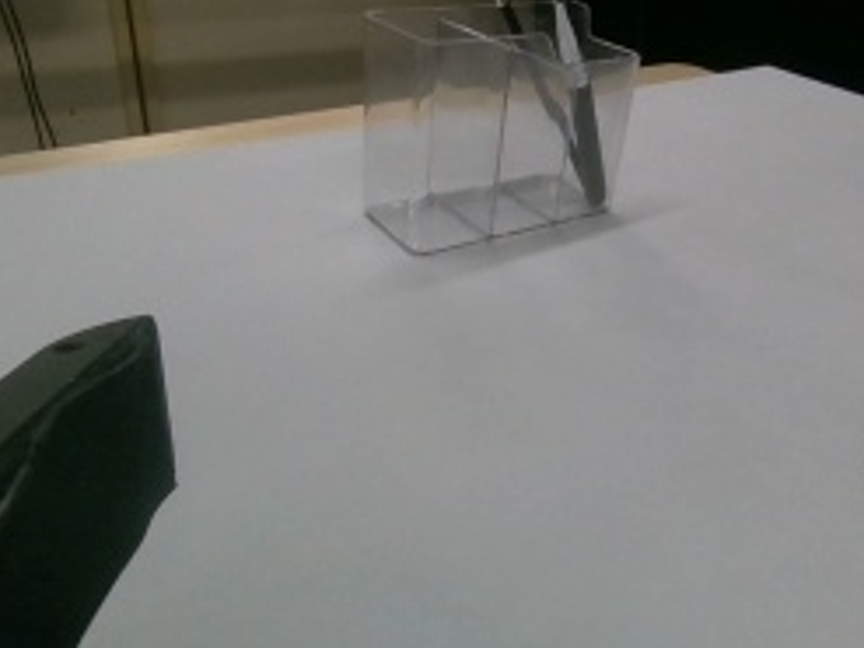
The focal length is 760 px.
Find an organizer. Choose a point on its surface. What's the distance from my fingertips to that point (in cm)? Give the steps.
Where the fingertips would meet: pixel (513, 345), depth: about 11.4 cm
Organizer: pixel (494, 120), depth: about 34.3 cm
Ahead = object depth - fingertip depth = 34.3 - 11.4 = 22.9 cm
Right of the fingertips: about 1.1 cm
Down from the fingertips: about -8.6 cm
Distance = sqrt(ahead^2 + right^2 + down^2) = sqrt(22.9^2 + 1.1^2 + (-8.6)^2) = 24.5 cm
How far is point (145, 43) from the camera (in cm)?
143.4
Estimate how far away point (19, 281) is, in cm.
31.9
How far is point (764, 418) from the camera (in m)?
0.275
